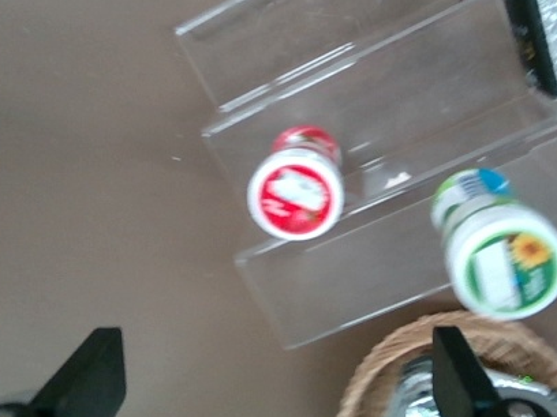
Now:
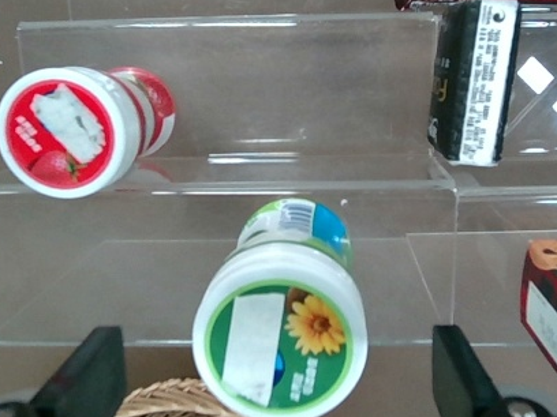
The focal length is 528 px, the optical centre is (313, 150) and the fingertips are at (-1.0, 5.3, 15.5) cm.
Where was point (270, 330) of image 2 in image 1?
[502, 264]
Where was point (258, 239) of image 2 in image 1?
[460, 213]
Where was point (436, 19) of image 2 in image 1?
out of view
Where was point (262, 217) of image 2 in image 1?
[446, 195]
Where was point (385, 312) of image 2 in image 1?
[554, 219]
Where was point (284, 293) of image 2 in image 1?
[500, 241]
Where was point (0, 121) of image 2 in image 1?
[254, 207]
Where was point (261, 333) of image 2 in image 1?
[497, 268]
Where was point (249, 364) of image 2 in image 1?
[499, 288]
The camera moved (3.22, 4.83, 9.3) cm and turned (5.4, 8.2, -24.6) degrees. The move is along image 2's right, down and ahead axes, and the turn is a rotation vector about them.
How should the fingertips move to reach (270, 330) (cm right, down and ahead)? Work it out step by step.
Same point in image 1: (502, 264)
Lens distortion: small
Corrected for the turn = (502, 264) rotated by (-5.4, -8.2, 24.6) degrees = (353, 364)
Shift in x = 353 - 270 = 83 px
Pixels from centre = 353 - 313 = 40 px
Depth = (focal length · move right - pixels from centre · move ahead) / shift = (528 · 3.22 - 40 · 9.3) / 83 = (1700.16 - 372) / 83 = 1328.16 / 83 = 16.0 cm
Right of the camera = (x - centre x) · depth / focal length = (270 - 313) · 16.0 / 528 = -1.3 cm
Down from the camera = (y - centre y) · depth / focal length = (330 - 150) · 16.0 / 528 = 5.5 cm
From the fingertips = (right, down, depth) - fingertips = (-1.3, 5.5, 16.0) - (-1.0, 5.3, 15.5) = (-0.3, 0.2, 0.5) cm
Would closing now pinch that exact spot? yes
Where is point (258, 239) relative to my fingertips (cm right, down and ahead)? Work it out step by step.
Same point in image 1: (460, 213)
Lens distortion: small
Corrected for the turn = (460, 213) rotated by (-5.4, -8.2, 24.6) degrees = (336, 300)
Shift in x = 336 - 258 = 78 px
Pixels from centre = 336 - 313 = 23 px
Depth = (focal length · move right - pixels from centre · move ahead) / shift = (528 · 3.22 - 23 · 9.3) / 78 = (1700.16 - 213.9) / 78 = 1486.26 / 78 = 19.1 cm
Right of the camera = (x - centre x) · depth / focal length = (258 - 313) · 19.1 / 528 = -2.0 cm
Down from the camera = (y - centre y) · depth / focal length = (239 - 150) · 19.1 / 528 = 3.2 cm
From the fingertips = (right, down, depth) - fingertips = (-2.0, 3.2, 19.1) - (-1.0, 5.3, 15.5) = (-1.0, -2.1, 3.6) cm
Would closing now pinch that exact spot? no
